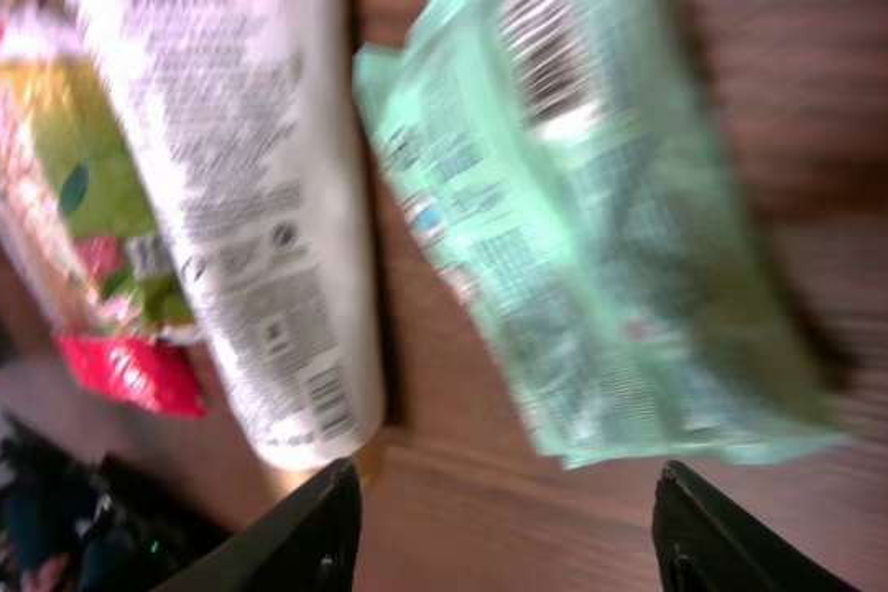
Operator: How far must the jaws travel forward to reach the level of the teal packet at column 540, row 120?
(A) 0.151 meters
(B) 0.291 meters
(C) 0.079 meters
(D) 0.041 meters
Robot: D
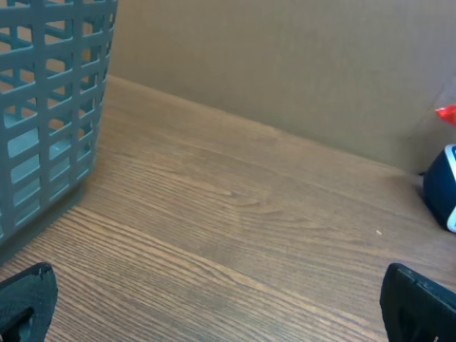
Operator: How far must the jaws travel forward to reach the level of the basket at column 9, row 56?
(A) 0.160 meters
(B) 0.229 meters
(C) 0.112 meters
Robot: C
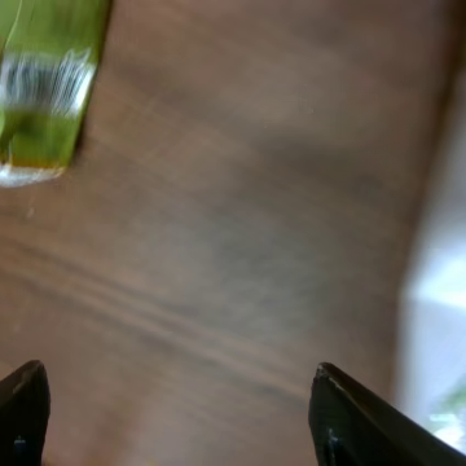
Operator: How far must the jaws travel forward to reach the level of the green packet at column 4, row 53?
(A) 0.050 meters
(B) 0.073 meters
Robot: B
